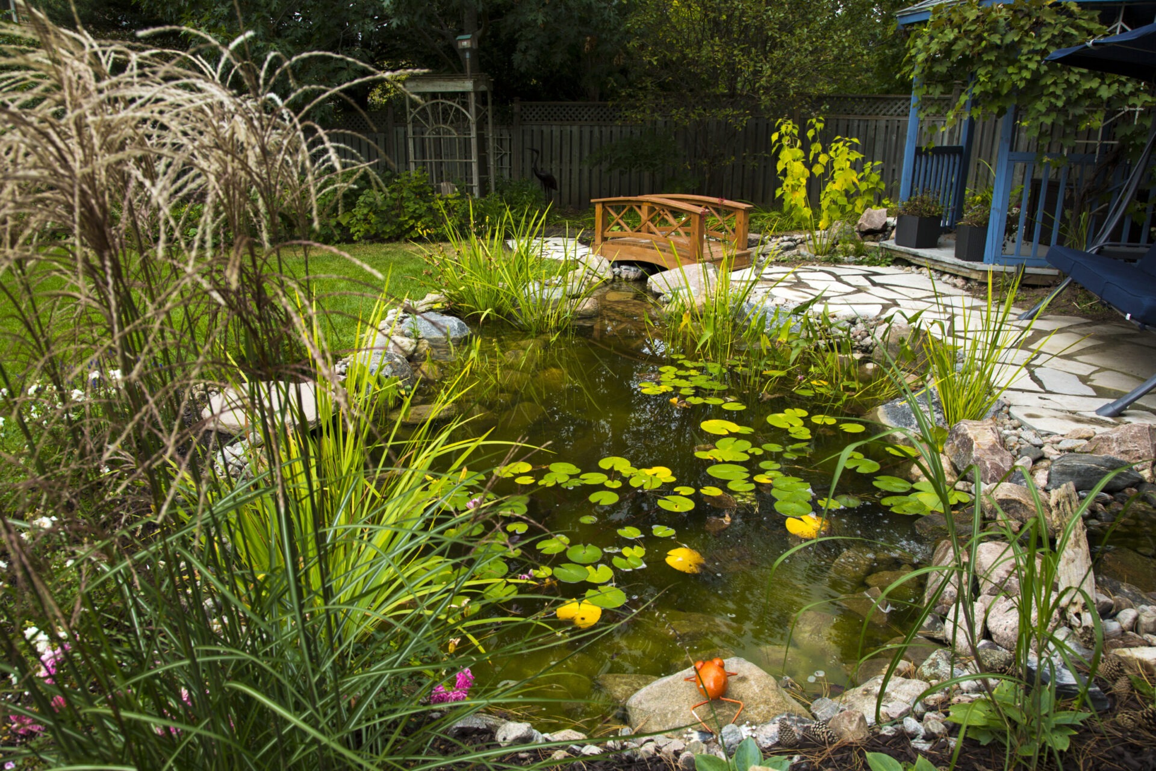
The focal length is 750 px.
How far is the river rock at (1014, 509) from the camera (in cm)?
260.4
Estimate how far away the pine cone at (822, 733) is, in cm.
162.9
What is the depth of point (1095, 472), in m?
2.75
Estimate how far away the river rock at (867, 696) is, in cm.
180.3
